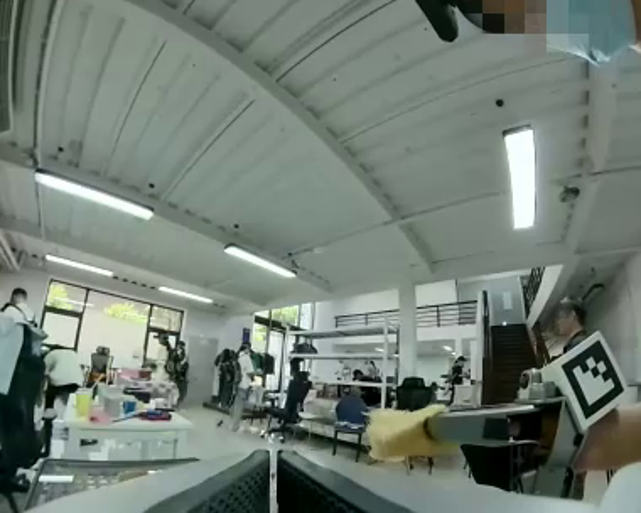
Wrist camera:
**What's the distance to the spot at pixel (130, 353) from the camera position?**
425.0 cm

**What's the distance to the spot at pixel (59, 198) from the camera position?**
231.4 cm

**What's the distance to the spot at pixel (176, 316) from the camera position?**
511.3 cm

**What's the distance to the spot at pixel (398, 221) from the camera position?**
289.4 cm

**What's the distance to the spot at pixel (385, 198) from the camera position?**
275.6 cm

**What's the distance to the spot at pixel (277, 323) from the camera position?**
543.9 cm

